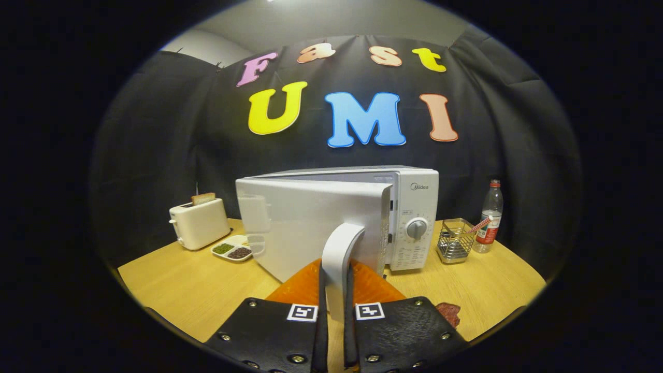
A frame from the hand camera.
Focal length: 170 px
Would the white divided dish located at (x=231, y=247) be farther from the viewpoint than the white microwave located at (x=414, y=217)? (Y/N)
Y
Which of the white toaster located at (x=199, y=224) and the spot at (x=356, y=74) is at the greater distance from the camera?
the spot at (x=356, y=74)
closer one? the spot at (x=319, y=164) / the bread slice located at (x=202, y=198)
the bread slice located at (x=202, y=198)
